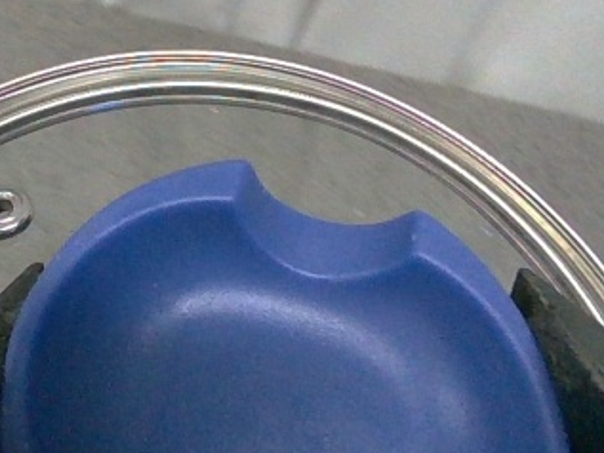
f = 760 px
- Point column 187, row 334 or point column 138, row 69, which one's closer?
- Point column 187, row 334
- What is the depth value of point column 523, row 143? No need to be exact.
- 472 mm
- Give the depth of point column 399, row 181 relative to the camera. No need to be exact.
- 417 mm
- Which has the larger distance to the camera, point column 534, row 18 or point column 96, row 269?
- Point column 534, row 18
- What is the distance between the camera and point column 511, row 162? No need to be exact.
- 458 mm
